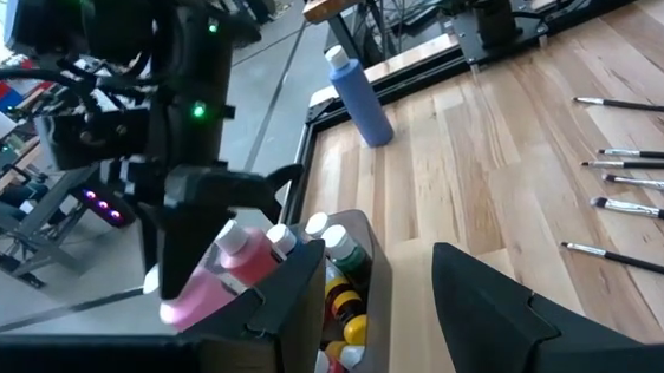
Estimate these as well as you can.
Input: Is the spot at <311, 64> out past 810 cm from the camera?
Output: nope
Input: How far into the scene is the spot at <391, 135>, counting from the camera in centimeters? Number only.
Output: 62.2
Input: I'm trying to figure out if the spot at <180, 141> or the spot at <350, 1> is closer to the camera. Which?
Output: spot at <180, 141>
